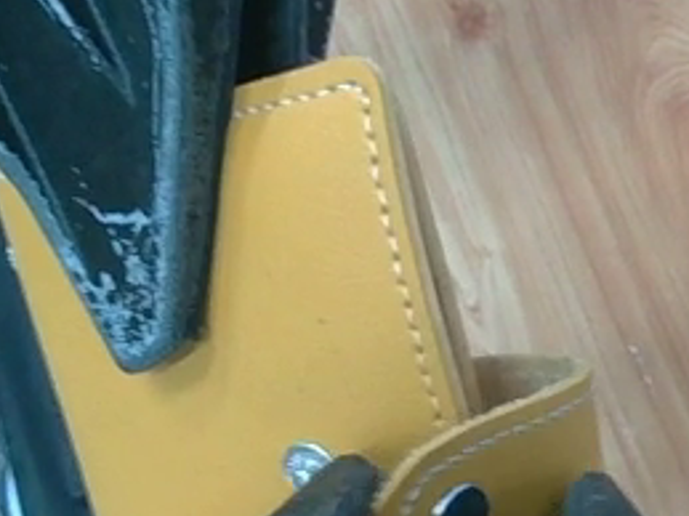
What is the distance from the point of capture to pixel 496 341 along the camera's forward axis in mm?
333

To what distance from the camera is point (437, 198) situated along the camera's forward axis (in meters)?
0.36

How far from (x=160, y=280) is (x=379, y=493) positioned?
0.04 m

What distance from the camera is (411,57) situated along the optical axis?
14.97 inches

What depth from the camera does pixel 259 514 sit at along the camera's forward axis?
0.519 ft

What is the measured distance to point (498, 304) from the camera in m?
0.34

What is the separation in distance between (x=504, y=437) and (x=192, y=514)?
0.171ft

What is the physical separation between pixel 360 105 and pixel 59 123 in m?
0.04

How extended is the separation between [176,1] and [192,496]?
0.07 m

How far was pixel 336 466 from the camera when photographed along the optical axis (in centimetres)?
13.7

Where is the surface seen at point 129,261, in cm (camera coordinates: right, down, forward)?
(-2.7, 0.1, 15.5)

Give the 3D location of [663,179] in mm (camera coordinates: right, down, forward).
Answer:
(96, -24, 335)

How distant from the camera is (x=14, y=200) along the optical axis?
0.18m

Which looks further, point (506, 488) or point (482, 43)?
point (482, 43)

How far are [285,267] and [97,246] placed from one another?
2.7 centimetres

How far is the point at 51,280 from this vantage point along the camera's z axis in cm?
17.7

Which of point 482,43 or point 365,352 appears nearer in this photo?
point 365,352

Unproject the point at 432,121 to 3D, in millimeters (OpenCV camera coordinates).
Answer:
(29, -43, 369)

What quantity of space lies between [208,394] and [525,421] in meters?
0.05

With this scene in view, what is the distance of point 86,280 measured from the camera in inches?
6.28
